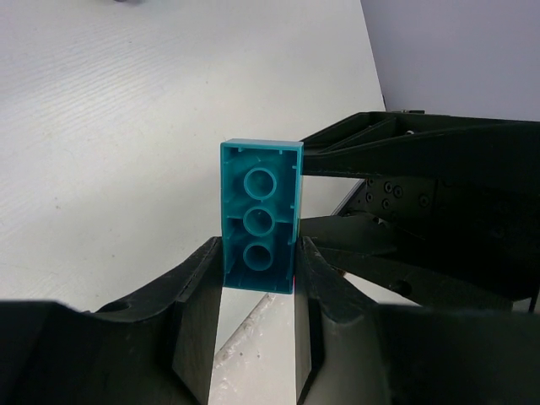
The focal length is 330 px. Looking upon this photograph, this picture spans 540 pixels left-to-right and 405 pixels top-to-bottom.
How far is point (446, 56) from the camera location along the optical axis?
603 millimetres

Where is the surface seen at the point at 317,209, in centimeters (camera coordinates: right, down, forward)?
(8.4, 0.3, 54.5)

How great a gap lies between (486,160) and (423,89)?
640mm

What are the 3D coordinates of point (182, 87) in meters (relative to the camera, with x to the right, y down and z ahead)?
(-0.090, -0.130, 0.353)

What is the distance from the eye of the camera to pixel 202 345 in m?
0.105

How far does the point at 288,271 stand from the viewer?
0.466 feet

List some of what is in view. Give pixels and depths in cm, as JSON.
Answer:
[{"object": "cyan brick", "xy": [261, 218], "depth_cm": 13.8}]

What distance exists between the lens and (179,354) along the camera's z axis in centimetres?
7.8

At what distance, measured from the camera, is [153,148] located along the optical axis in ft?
1.105

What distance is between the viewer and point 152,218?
13.50 inches

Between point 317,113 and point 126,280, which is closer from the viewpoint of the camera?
point 126,280

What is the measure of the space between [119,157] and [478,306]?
0.303 metres

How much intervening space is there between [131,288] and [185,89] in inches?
8.55

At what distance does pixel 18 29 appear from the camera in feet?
0.824

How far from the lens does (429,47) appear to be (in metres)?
0.609

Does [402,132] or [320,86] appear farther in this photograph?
[320,86]

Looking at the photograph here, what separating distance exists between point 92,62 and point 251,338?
0.382 metres

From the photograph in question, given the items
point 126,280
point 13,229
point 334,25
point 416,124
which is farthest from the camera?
point 334,25
